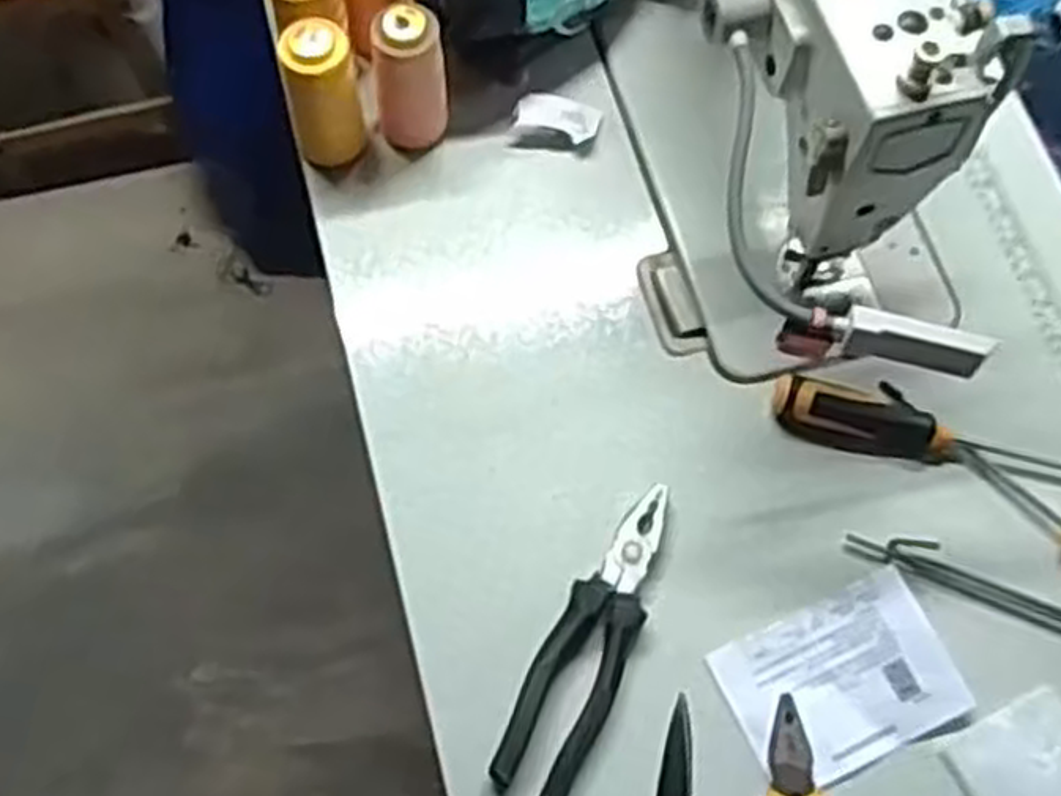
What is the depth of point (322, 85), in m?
0.72
